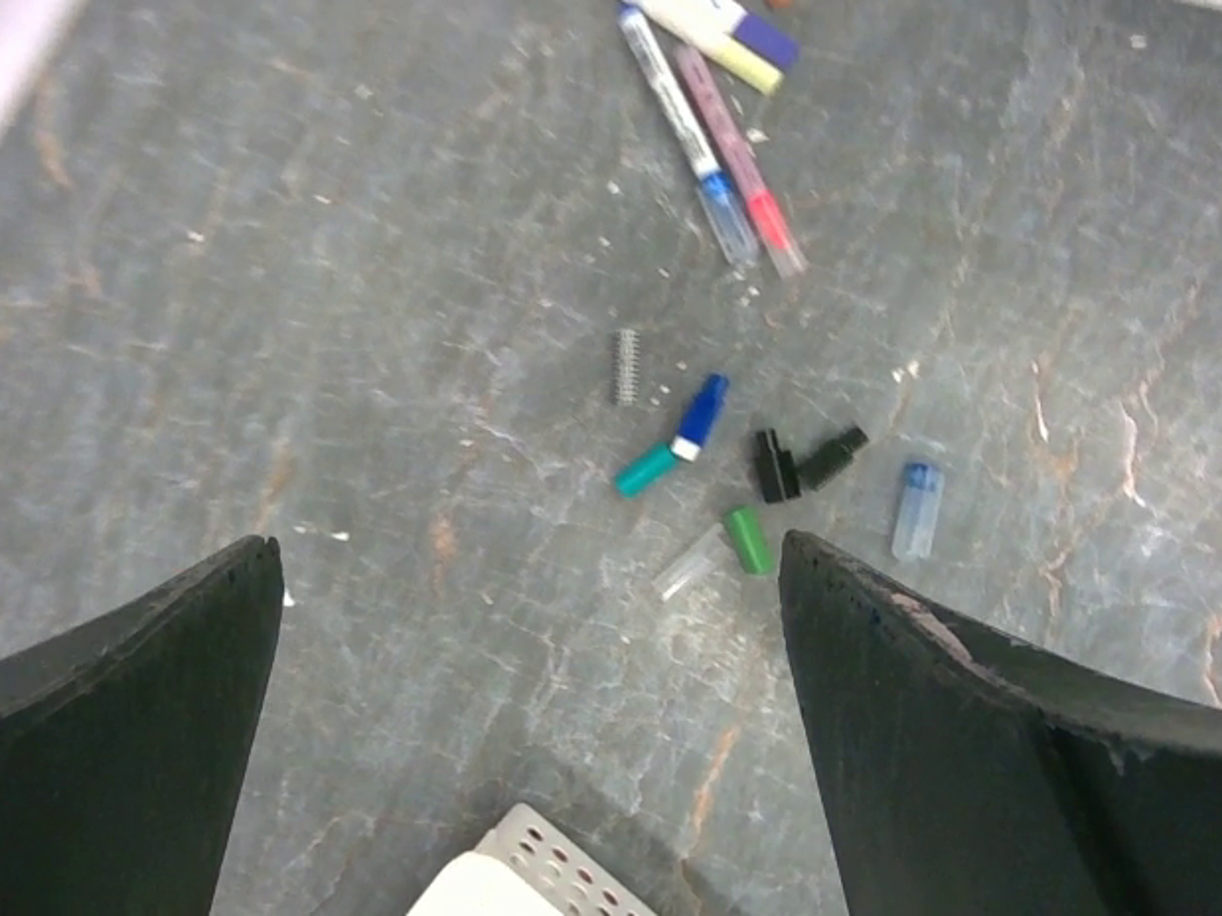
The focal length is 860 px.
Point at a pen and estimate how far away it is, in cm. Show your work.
Position in the image: (695, 76)
Endpoints: (683, 45), (795, 274)
Apparent span = √((795 - 683)² + (274 - 45)²) = 255 px
True span ≈ 12.0 cm
Depth = focal length · true span / apparent span = 860 · 12.0 / 255 = 40.5 cm
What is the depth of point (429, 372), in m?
0.437
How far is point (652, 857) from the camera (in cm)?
40.9
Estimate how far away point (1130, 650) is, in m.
0.358
